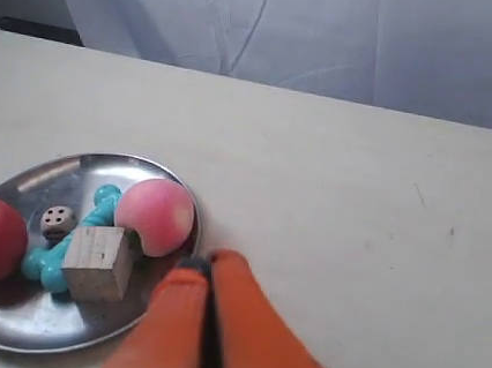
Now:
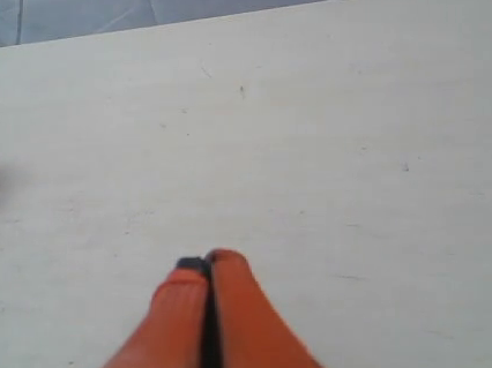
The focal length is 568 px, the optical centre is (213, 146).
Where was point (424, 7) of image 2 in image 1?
out of view
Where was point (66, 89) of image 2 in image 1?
[285, 158]
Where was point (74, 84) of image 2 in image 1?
[292, 155]
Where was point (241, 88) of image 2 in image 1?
[451, 230]
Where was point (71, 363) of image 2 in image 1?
out of view
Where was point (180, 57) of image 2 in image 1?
[396, 161]
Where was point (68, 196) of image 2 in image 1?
[275, 291]
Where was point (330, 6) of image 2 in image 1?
out of view
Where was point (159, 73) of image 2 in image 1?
[373, 174]
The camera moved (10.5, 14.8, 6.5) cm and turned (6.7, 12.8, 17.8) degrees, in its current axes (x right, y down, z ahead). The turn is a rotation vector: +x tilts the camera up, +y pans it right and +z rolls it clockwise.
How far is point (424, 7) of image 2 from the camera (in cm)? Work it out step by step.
Same point in image 1: out of view, so can't triangulate
Estimated depth ≈ 59.2 cm
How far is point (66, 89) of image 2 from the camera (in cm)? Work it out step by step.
Same point in image 1: (285, 158)
Lens distortion: small
With the camera's turn undone = (285, 158) rotated by (-6.7, -12.8, -17.8) degrees = (170, 221)
Shift in y = 221 − 89 = 132 px
Pixels from centre = 221 − 146 = 75 px
Depth = (focal length × move down − pixels from centre × move ahead) ÷ shift = (568 × 14.8 − 75 × 6.5) ÷ 132 = (8406.4 − 487.5) ÷ 132 = 7918.9 ÷ 132 = 60.0 cm
